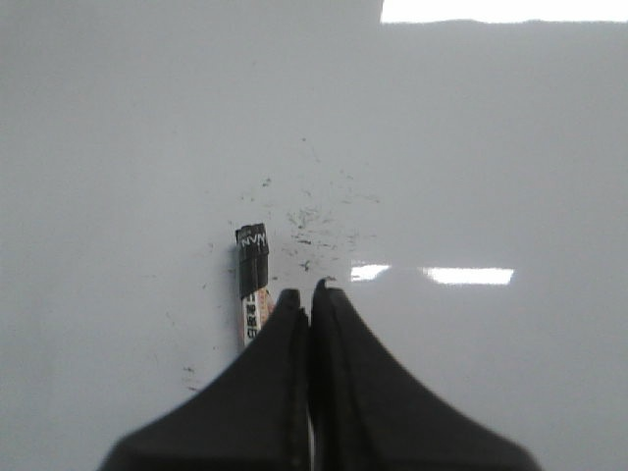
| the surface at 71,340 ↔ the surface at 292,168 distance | 19 centimeters |
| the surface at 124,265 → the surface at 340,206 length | 16 centimeters |
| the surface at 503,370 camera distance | 32 centimeters |
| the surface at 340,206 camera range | 34 centimeters |
